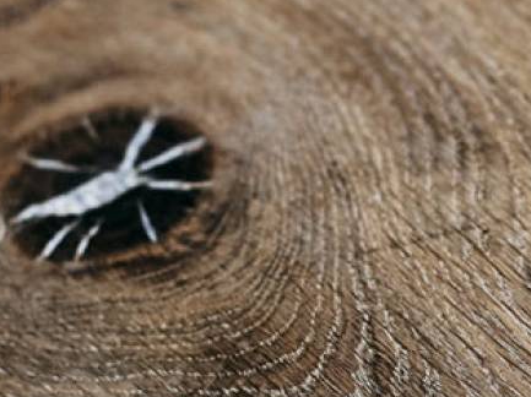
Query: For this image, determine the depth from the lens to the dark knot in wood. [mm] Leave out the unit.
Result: 608
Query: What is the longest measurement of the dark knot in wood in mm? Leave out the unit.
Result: 52
